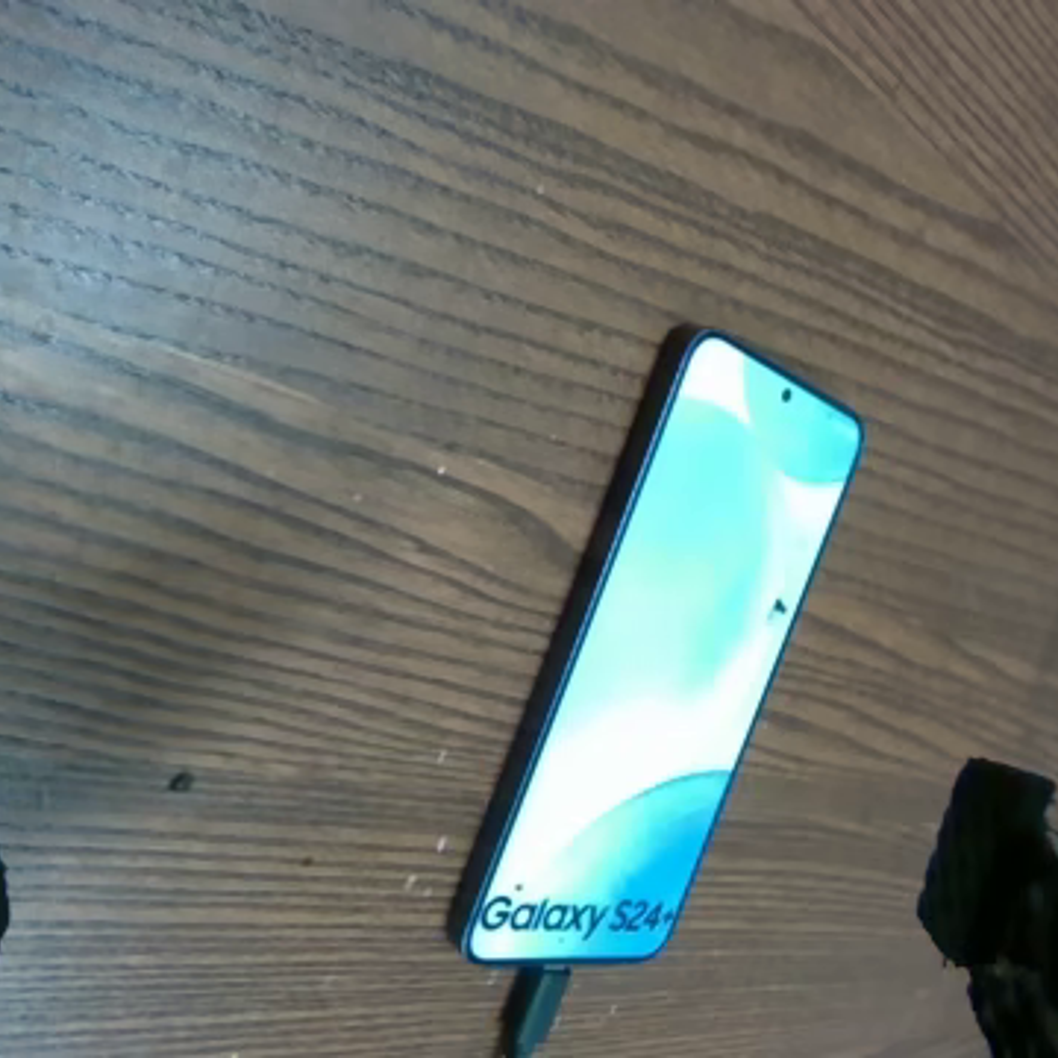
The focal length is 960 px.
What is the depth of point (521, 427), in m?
0.200
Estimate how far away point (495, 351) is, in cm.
19.2
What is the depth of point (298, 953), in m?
0.203
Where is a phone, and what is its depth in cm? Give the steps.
Pixel: (736, 468)
Edge pixels: (546, 961), (775, 366)
Size in pixels = √((775 - 546)² + (961 - 366)²) = 638 px
Actual size ≈ 15.6 cm
Depth = focal length · actual size / size in pixels = 960 · 15.6 / 638 = 23.5 cm
